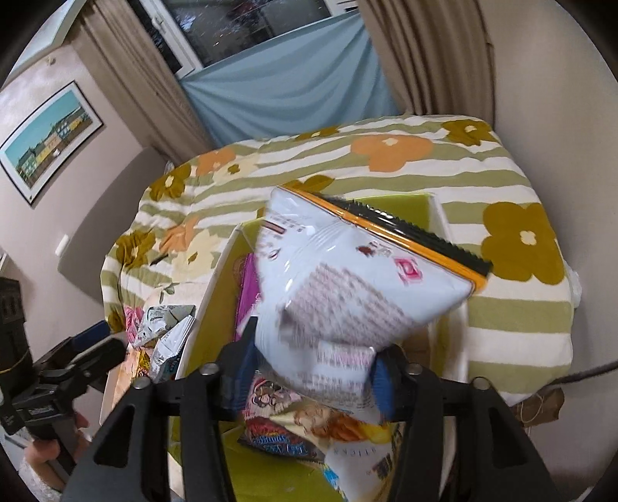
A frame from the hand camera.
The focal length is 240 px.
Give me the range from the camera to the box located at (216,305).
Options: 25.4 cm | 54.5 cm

25.4 cm

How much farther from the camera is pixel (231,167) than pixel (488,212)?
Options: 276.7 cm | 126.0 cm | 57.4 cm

57.4 cm

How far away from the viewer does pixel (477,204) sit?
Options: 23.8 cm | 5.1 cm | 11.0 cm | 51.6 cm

51.6 cm

